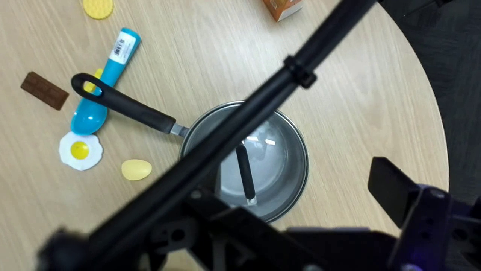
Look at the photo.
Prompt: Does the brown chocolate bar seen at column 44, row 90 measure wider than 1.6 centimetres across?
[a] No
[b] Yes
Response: b

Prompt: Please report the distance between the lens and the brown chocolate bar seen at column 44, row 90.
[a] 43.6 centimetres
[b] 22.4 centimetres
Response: a

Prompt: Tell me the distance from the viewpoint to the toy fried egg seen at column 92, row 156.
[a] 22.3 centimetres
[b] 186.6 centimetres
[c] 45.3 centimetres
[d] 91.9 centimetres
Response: c

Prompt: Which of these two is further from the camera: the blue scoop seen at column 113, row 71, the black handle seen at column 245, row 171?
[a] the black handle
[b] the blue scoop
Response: b

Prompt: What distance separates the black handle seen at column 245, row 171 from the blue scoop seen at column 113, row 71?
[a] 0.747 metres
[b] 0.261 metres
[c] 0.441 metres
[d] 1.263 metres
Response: b

